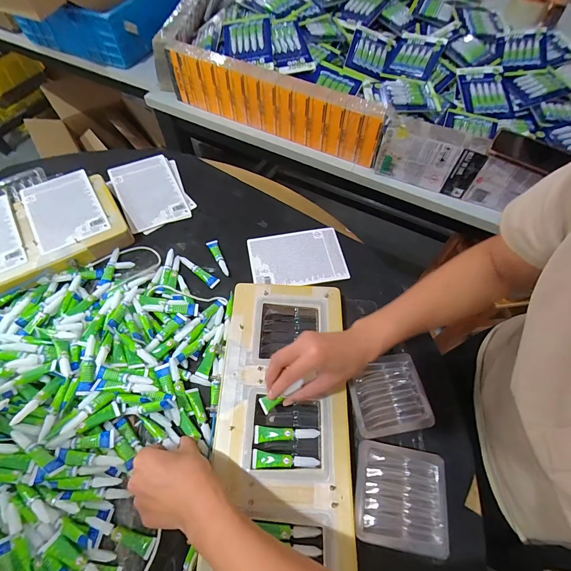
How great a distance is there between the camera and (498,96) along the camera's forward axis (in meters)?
0.77

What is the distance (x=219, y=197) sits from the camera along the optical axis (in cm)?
64.5

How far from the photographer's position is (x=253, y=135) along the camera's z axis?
0.74m

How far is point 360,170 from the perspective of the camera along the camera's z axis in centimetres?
68.8

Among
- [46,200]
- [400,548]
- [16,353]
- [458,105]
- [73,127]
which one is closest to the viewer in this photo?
[400,548]

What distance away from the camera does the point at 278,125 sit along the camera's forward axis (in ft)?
2.32

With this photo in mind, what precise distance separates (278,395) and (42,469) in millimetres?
286

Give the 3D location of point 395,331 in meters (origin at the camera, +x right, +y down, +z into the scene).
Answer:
(0.136, 0.057, 0.388)

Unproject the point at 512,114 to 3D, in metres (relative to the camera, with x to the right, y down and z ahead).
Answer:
(0.550, -0.414, 0.762)

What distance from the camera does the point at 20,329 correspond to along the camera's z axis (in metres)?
0.46

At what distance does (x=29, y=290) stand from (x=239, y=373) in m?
0.39

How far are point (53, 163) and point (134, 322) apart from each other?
0.44 metres

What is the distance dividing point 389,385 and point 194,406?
0.916 ft

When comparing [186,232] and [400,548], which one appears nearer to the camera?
[400,548]

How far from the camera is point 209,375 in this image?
0.46 meters

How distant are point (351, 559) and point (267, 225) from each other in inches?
19.91

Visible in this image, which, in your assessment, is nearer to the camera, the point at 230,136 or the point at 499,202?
the point at 499,202

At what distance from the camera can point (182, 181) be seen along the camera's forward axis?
2.122 feet

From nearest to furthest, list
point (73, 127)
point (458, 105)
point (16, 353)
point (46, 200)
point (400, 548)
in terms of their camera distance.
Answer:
point (400, 548)
point (16, 353)
point (46, 200)
point (458, 105)
point (73, 127)

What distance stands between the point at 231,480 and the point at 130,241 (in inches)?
16.75

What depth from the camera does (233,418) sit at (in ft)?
1.33

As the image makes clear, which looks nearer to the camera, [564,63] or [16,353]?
[16,353]

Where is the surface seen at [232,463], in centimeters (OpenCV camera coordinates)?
(-6.4, 21.5, 37.9)
